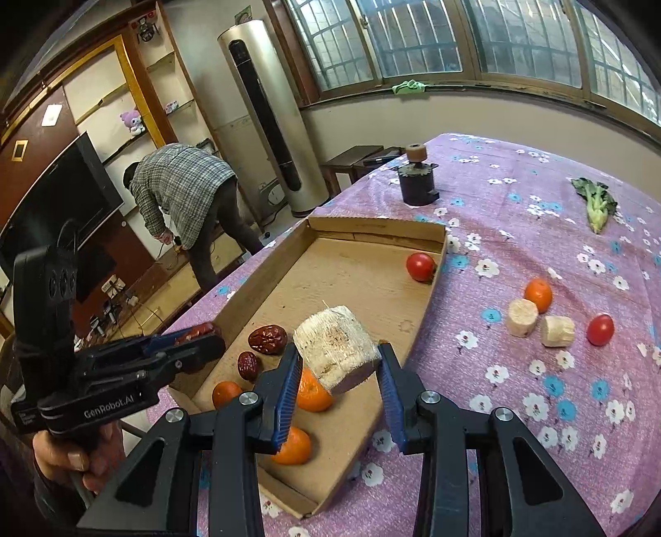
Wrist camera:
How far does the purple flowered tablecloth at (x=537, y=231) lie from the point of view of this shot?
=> ~26.1 centimetres
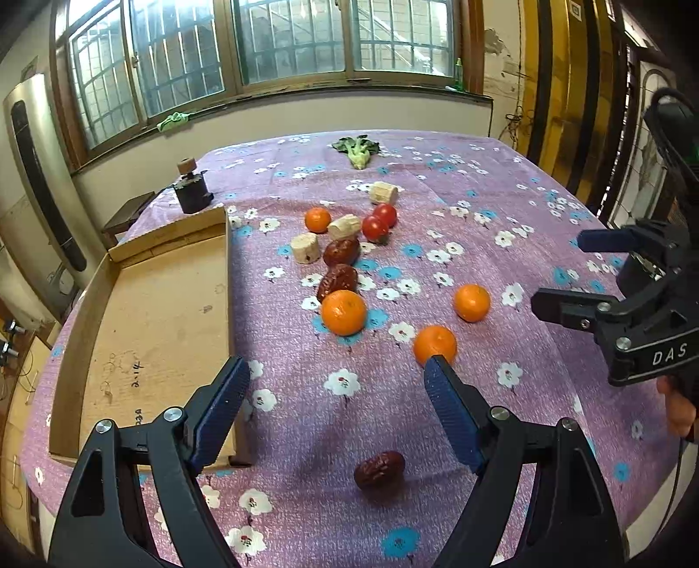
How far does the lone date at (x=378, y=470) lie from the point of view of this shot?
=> ~12.9 centimetres
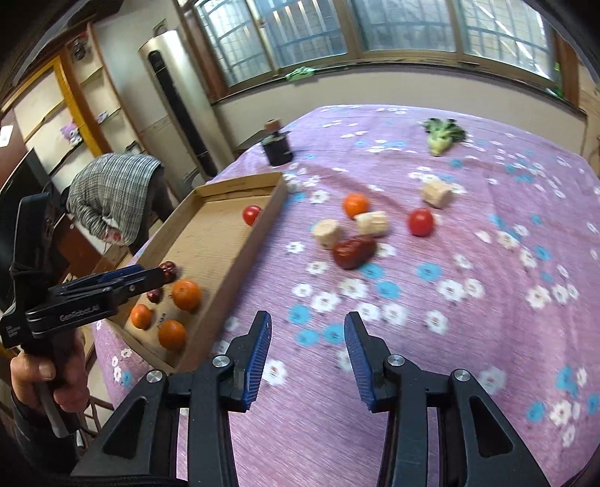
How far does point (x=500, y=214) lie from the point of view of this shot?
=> ~21.4 centimetres
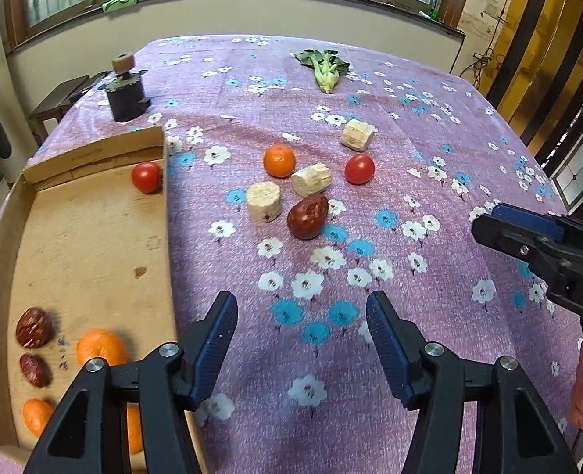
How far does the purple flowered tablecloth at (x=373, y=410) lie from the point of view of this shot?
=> ~15.4 centimetres
